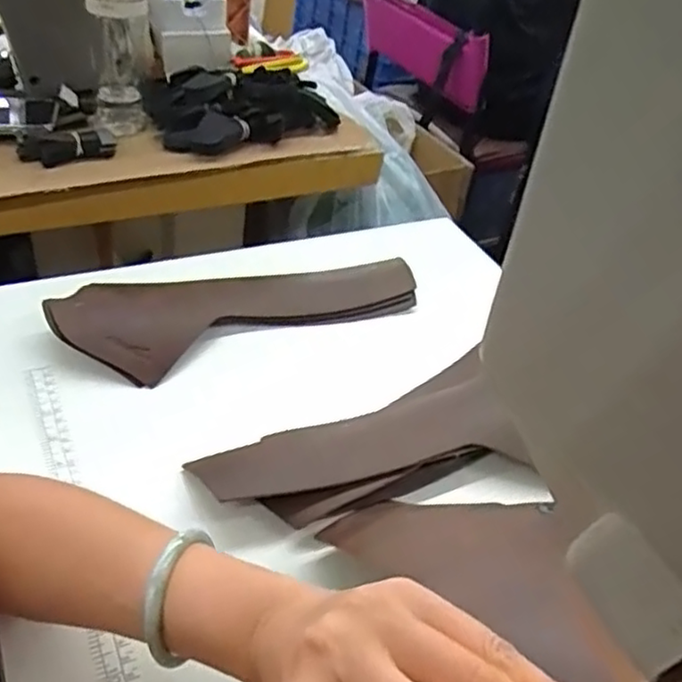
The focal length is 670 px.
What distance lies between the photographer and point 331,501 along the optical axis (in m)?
0.45

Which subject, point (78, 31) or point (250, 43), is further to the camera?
point (250, 43)

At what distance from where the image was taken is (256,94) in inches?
30.48

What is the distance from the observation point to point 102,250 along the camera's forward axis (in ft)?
2.48

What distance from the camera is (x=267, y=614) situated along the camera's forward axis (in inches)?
10.25

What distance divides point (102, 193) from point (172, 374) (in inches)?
10.58

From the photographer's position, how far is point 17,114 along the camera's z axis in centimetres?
75.5

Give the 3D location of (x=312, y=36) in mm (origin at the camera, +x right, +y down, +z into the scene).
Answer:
(-63, -619, 1400)

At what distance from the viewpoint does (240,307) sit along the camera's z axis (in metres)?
0.60

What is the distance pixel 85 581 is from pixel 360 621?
0.535ft

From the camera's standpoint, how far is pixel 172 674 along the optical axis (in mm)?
363

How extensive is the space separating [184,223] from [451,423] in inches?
15.67

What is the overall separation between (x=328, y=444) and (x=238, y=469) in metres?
0.07

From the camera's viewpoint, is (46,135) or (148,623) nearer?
(148,623)

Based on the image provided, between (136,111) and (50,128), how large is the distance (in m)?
0.10

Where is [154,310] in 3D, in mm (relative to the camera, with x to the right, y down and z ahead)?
(-157, -25, 553)

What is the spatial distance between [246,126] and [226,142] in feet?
0.09

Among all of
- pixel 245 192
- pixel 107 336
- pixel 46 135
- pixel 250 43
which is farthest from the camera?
pixel 250 43

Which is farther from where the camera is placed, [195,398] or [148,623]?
[195,398]

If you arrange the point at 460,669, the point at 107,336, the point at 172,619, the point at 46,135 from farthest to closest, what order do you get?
the point at 46,135 > the point at 107,336 > the point at 172,619 > the point at 460,669

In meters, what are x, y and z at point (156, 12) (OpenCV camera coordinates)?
(-0.234, -0.413, 0.842)

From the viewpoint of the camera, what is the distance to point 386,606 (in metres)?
0.21

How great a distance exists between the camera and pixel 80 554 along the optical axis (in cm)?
30.8
